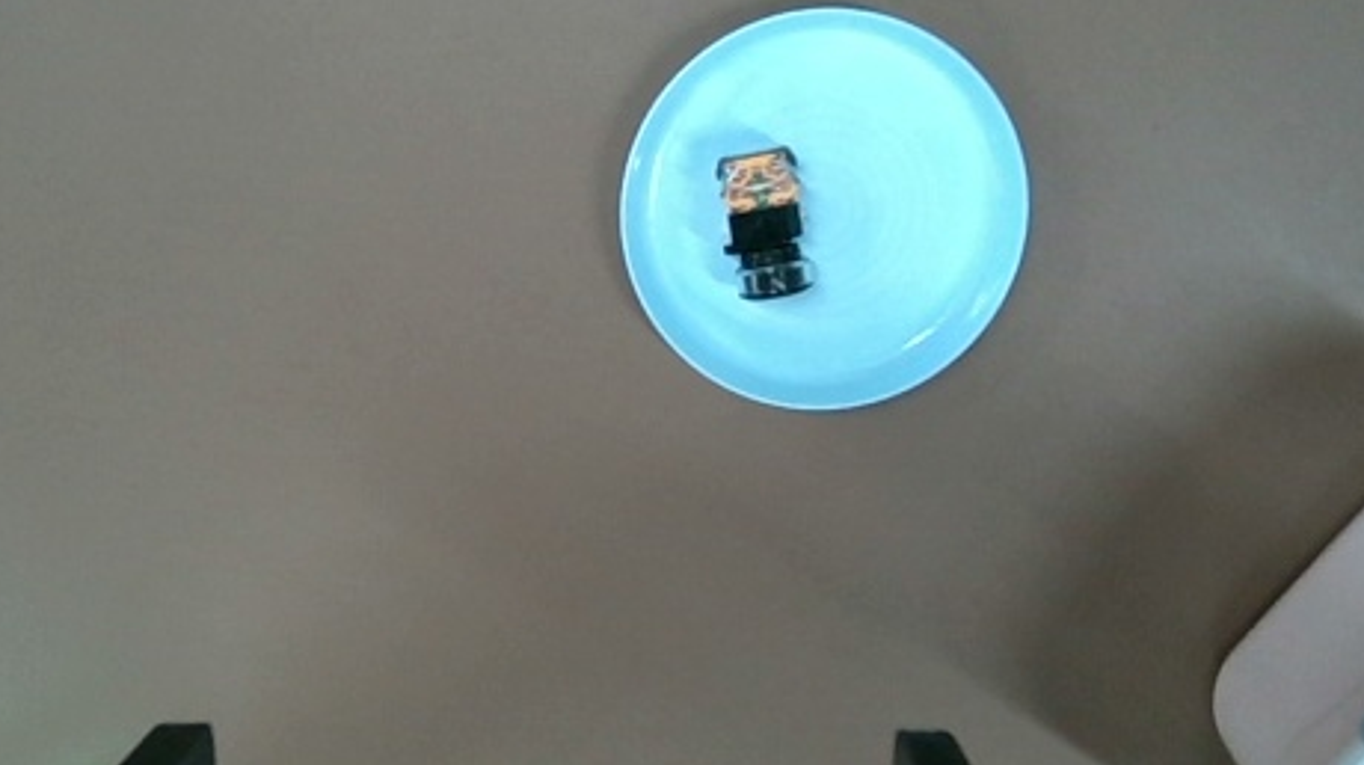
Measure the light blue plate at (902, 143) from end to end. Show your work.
Real span ≈ 18.6 cm
Edge pixels: (621, 209), (1027, 209)
Span in pixels = 1027 - 621 = 406 px
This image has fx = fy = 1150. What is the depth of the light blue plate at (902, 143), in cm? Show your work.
Depth = focal length × real span / span in pixels = 1150 × 18.6 / 406 = 52.7 cm
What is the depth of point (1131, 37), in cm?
51.7
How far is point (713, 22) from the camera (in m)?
0.53
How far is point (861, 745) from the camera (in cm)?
61.8
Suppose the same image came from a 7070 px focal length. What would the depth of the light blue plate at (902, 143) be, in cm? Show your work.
Depth = focal length × real span / span in pixels = 7070 × 18.6 / 406 = 323.9 cm
